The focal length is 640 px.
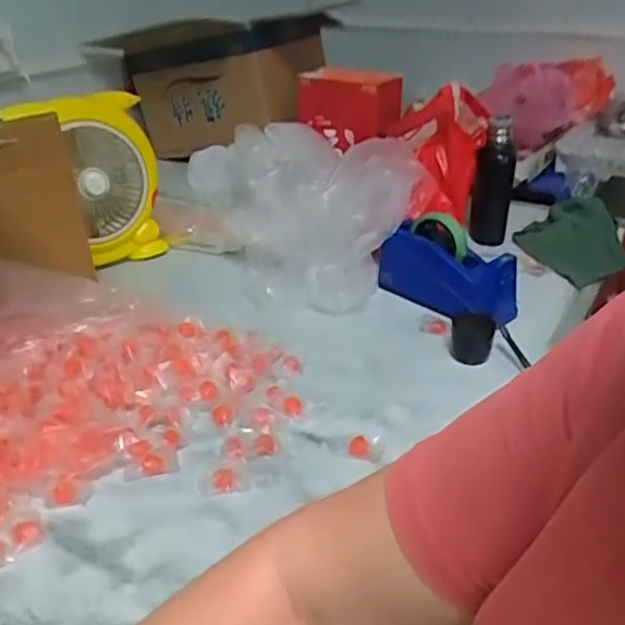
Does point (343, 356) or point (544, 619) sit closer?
point (544, 619)

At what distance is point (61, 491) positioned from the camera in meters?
0.61

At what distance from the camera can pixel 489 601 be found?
0.27 meters

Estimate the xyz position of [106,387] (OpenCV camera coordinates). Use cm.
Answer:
(-23.8, 8.6, 73.8)

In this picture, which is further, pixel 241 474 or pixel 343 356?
pixel 343 356

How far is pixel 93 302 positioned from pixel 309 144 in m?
0.69

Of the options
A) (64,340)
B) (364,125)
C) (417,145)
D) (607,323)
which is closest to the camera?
(607,323)

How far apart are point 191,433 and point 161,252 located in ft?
1.55

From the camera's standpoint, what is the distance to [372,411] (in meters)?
0.74

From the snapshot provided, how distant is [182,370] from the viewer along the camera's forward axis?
757 millimetres

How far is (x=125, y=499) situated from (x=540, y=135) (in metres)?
1.17

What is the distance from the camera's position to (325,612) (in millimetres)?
334

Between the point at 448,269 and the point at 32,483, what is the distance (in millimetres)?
583

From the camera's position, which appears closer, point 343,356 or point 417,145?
point 343,356

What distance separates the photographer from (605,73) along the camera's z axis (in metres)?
1.58

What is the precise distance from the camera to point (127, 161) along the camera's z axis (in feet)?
3.45

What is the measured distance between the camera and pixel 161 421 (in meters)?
0.70

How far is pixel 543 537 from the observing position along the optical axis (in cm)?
24.2

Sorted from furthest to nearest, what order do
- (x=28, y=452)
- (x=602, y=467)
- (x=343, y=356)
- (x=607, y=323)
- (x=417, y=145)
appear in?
(x=417, y=145)
(x=343, y=356)
(x=28, y=452)
(x=607, y=323)
(x=602, y=467)

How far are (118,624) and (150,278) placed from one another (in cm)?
68.0

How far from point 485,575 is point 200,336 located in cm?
57.7

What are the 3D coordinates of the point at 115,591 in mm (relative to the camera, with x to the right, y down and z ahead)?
(-162, 230, 527)

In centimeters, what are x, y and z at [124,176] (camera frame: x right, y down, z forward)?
(-30.8, -22.2, 105.1)
